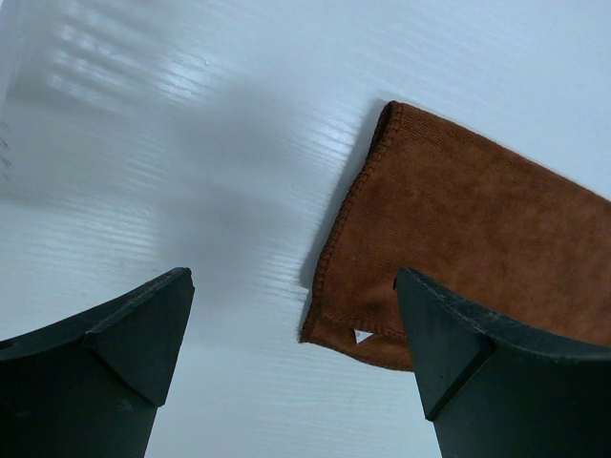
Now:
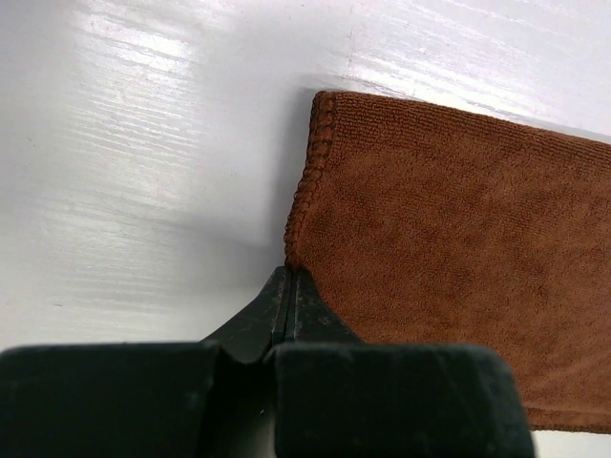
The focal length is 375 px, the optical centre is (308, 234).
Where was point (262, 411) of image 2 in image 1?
on the gripper
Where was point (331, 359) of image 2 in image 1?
on the gripper
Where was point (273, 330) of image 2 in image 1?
on the gripper
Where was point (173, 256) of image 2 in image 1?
[242, 238]
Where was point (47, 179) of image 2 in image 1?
[171, 177]
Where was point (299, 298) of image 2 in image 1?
on the gripper
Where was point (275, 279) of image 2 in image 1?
on the gripper
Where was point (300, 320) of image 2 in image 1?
on the gripper
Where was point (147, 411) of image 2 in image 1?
on the gripper
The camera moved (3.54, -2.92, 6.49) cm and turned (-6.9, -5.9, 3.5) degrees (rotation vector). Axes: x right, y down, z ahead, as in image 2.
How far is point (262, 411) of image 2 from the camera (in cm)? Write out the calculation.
In image 1: it moves with the camera, so can't triangulate
Depth ≈ 5.7 cm
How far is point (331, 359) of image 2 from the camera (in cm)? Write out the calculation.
In image 1: it moves with the camera, so can't triangulate
Depth ≈ 3.3 cm
